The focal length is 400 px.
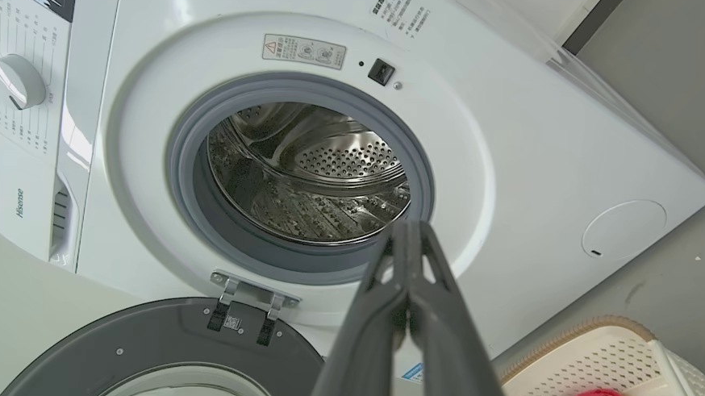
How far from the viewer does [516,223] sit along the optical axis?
19.72 inches

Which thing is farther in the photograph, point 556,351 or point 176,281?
point 176,281

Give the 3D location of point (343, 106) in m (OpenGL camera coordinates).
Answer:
(-0.010, 0.100, -0.443)

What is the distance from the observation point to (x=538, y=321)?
63.3cm

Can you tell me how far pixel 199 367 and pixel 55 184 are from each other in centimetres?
29.8

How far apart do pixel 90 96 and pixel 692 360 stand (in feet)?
2.496

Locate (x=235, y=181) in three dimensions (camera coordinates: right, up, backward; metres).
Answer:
(-0.218, 0.031, -0.778)

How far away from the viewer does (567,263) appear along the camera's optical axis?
542 mm

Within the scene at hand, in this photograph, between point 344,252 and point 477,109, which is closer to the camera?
point 477,109

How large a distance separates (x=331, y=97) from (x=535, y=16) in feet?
2.298

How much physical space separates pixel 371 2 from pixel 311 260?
1.351 feet

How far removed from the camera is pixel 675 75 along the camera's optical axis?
627mm

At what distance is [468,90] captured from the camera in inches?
15.67

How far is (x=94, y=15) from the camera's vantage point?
400mm

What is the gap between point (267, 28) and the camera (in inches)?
15.71

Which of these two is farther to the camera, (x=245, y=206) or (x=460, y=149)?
(x=245, y=206)

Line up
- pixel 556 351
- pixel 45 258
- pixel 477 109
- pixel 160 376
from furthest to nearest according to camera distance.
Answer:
pixel 45 258, pixel 160 376, pixel 556 351, pixel 477 109

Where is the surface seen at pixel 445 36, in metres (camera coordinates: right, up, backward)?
(0.086, 0.151, -0.369)

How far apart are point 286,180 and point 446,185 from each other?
529 mm

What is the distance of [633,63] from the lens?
0.732 meters

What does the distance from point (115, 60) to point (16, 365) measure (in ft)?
3.100

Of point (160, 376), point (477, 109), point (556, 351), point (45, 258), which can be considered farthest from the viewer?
point (45, 258)

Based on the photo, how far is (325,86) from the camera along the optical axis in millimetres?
432
